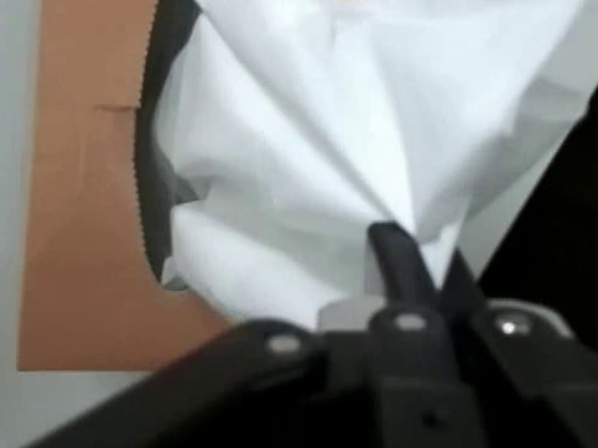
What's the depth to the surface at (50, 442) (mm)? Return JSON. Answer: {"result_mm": 99}
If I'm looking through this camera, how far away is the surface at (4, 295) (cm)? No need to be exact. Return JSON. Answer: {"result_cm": 47}
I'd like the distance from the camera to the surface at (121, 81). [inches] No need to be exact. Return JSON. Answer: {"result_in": 12}
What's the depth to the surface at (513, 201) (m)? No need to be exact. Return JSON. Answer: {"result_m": 0.53}
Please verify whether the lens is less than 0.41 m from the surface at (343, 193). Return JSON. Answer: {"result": true}
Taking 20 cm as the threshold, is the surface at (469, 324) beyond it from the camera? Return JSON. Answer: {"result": false}
